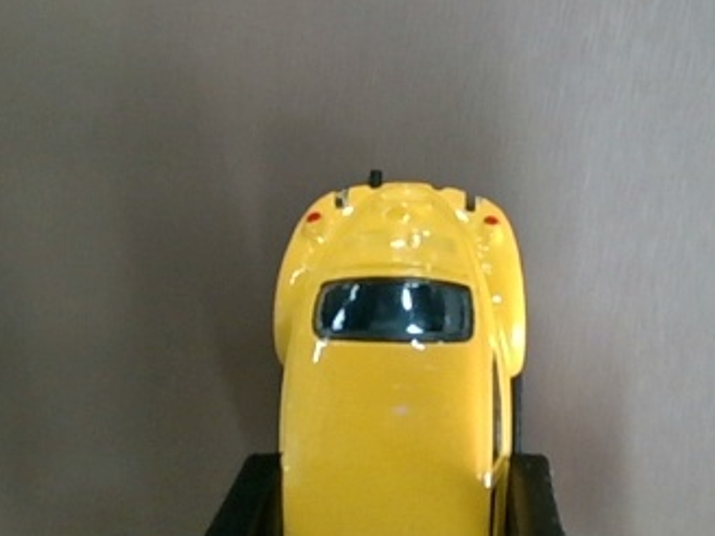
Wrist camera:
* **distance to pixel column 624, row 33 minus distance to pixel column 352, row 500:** 2.4 cm
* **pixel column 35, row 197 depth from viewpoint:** 17.4 cm
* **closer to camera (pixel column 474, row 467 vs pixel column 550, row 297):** Pixel column 474, row 467
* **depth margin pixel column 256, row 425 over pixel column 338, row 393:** 4.2 cm
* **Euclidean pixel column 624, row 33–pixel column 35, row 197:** 12.0 cm
